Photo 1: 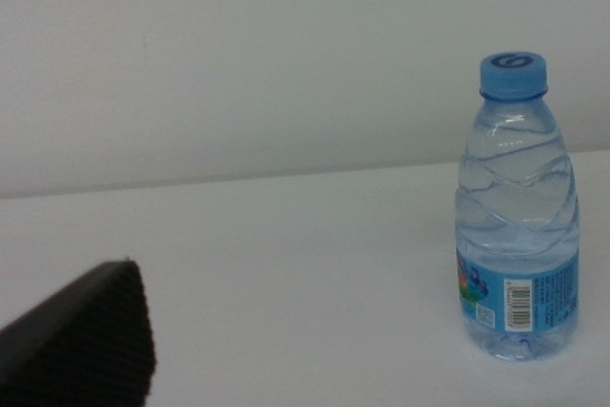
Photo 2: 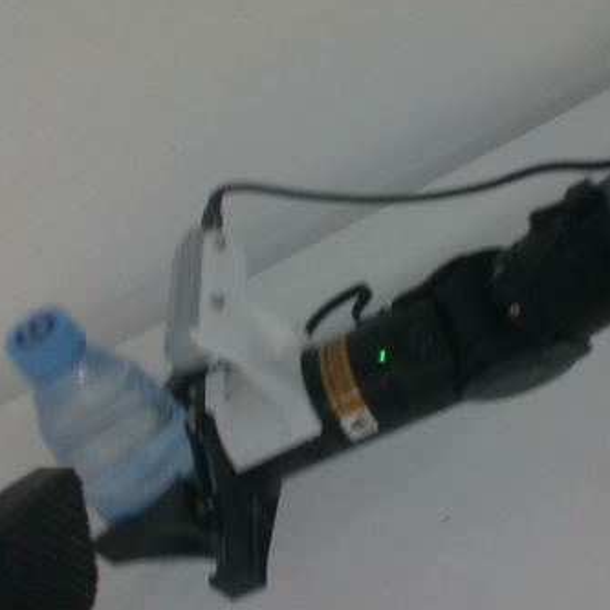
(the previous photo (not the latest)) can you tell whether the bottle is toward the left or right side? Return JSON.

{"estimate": "right"}

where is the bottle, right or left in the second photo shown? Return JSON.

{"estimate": "left"}

